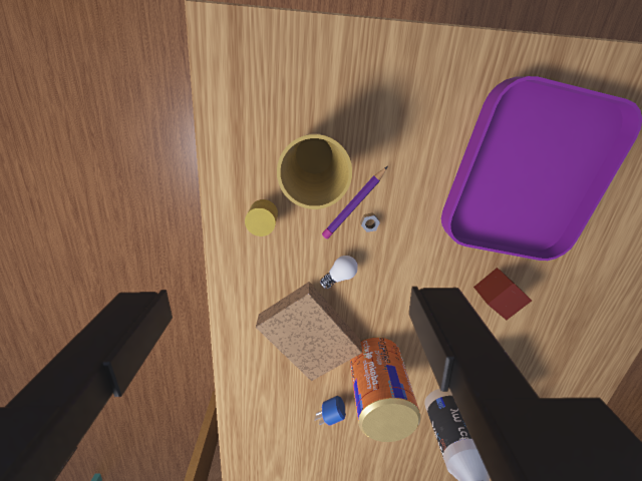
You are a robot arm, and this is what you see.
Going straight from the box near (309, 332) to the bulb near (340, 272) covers 97 mm.
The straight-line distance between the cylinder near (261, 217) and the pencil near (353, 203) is 105 mm.
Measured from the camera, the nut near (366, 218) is 390 mm away.
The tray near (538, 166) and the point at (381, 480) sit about 597 mm from each other.
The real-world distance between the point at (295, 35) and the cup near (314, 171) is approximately 132 mm.
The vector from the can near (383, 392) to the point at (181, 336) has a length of 1372 mm.
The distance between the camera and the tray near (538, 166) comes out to 376 mm.
